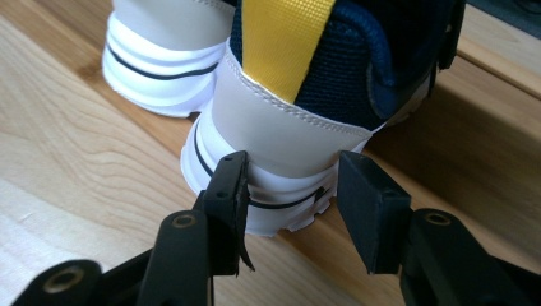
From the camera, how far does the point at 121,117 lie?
17.0cm

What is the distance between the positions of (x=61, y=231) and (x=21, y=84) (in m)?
0.103

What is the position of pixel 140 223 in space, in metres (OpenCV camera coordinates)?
(-0.067, 0.037, 0.144)

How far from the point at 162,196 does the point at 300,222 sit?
0.248 ft

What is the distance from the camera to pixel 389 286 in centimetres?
13.5

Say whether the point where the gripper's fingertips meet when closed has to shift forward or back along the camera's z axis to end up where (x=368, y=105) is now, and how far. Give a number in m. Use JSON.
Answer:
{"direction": "back", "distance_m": 0.025}

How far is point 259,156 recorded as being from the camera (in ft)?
0.310

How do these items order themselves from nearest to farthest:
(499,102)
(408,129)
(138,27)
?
(138,27) → (408,129) → (499,102)

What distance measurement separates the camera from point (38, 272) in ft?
0.424

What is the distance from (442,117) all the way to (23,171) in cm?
25.9

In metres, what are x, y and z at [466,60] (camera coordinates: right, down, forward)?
(0.159, -0.075, 0.223)

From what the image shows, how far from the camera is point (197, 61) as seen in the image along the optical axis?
0.462ft

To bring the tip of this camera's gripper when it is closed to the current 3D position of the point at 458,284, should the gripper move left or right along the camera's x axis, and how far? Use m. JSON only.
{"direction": "right", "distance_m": 0.024}

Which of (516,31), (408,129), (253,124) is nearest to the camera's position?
(253,124)

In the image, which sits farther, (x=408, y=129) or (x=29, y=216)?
(x=408, y=129)

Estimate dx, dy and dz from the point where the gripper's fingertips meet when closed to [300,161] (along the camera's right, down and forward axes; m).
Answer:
(0.001, -0.004, -0.020)

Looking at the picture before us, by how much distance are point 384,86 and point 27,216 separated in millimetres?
176

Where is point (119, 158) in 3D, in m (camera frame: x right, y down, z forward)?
(-0.086, 0.003, 0.158)

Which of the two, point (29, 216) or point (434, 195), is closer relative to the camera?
point (29, 216)

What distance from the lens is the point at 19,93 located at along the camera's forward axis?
0.170 metres

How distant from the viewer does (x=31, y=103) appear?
0.167m

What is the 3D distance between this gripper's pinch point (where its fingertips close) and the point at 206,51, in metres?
0.077

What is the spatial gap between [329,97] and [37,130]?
0.561 feet

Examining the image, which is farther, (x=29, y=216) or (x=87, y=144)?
(x=87, y=144)

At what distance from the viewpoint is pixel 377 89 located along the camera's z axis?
3.49 inches

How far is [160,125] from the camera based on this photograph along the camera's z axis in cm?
16.2

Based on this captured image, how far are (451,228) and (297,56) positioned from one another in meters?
0.054
